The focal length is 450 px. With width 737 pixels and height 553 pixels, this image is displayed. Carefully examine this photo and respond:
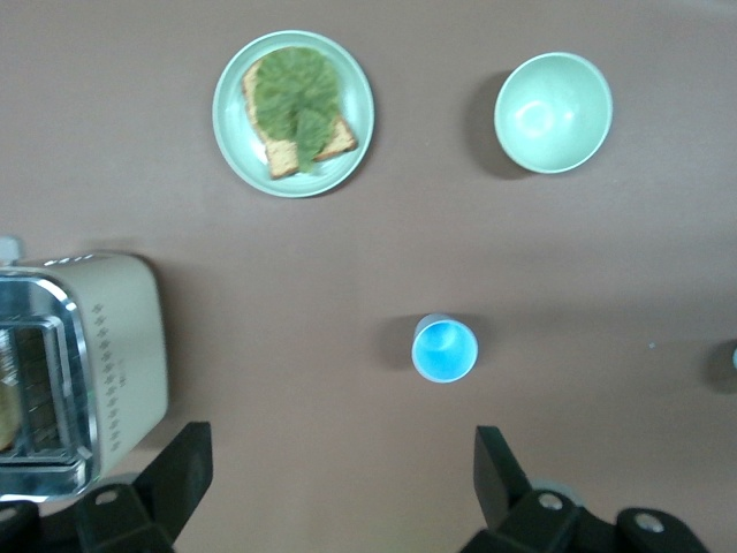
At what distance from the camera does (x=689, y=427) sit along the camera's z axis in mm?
637

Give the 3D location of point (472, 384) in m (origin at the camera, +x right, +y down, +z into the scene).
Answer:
(0.142, 0.145, 0.630)

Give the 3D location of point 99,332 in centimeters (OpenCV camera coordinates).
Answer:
(-28.9, 5.4, 46.9)

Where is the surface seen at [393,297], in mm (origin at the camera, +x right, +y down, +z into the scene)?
(29, 22, 612)

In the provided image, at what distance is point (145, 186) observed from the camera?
23.29 inches

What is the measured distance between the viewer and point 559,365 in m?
0.625

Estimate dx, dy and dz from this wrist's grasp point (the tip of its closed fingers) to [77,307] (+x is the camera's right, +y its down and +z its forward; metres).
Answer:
(-0.285, -0.037, 0.281)

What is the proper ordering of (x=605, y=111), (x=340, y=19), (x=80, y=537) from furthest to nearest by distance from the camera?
(x=340, y=19)
(x=605, y=111)
(x=80, y=537)

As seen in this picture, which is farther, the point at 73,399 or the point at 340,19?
the point at 340,19

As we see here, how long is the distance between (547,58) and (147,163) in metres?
0.518

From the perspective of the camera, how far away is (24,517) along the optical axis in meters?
0.099

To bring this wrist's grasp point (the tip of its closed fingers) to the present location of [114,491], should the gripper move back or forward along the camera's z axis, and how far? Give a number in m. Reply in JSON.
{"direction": "back", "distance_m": 0.055}

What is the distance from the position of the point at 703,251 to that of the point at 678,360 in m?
0.153

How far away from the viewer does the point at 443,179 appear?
586 mm

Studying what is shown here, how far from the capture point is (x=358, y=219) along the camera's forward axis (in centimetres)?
59.6

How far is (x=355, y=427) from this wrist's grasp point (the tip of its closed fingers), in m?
0.502

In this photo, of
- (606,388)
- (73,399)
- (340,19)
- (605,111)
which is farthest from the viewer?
(606,388)

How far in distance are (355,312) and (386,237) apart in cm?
11.1

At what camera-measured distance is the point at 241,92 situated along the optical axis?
55.6cm

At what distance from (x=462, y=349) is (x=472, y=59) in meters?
0.368

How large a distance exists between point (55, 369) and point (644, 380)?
2.399 feet

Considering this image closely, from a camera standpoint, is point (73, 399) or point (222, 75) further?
point (222, 75)

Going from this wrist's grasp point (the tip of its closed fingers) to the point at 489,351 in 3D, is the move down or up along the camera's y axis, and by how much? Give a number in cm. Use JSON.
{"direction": "down", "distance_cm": 3.6}

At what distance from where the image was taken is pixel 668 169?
58.0 centimetres

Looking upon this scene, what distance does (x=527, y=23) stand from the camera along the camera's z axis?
0.555 metres

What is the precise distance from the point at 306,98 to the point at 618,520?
0.539 metres

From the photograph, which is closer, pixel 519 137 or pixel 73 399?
pixel 73 399
